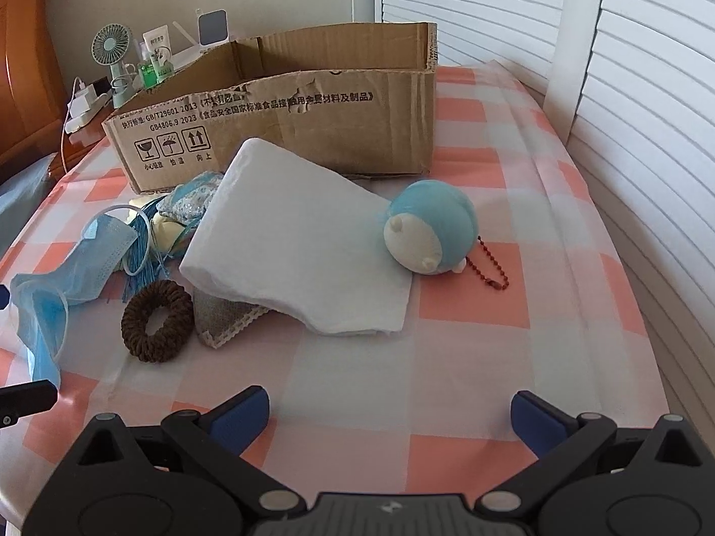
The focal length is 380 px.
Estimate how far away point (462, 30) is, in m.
0.51
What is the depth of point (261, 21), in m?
0.75
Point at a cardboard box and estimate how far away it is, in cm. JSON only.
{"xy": [346, 96], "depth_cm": 19.8}
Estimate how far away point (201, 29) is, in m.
0.55
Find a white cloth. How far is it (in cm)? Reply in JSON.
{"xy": [290, 237], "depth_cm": 17.3}
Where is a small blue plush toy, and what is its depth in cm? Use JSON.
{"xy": [430, 228], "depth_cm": 16.4}
